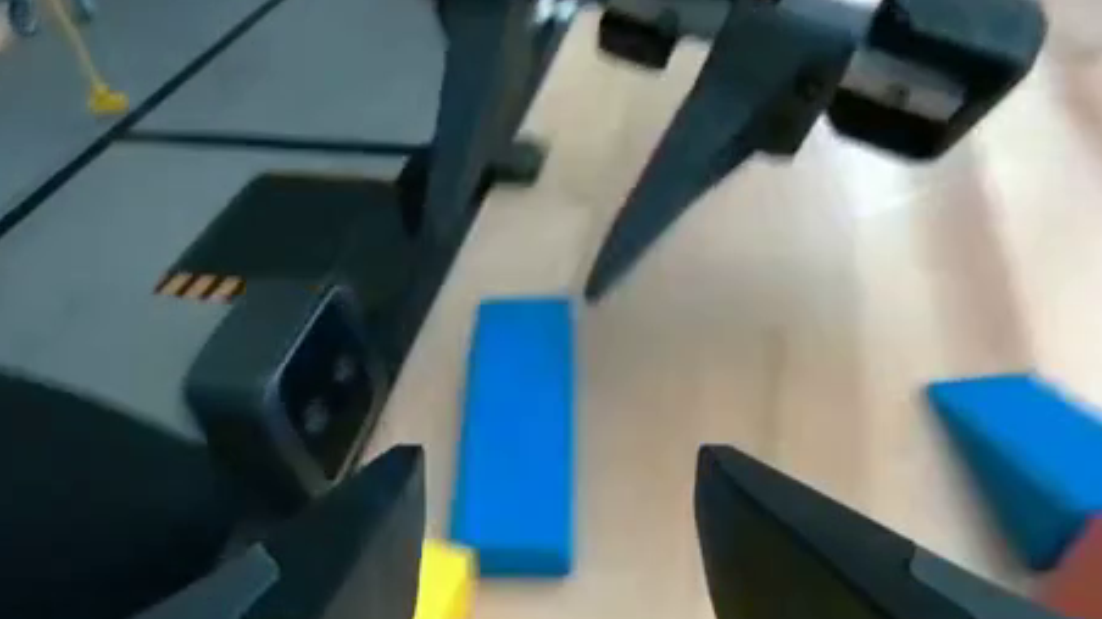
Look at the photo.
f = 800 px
Estimate the blue block located at (515, 444)'s real width, not how big it looks in the image.

3 cm.

What distance separates the blue block located at (515, 444) from the camera?

21 cm.

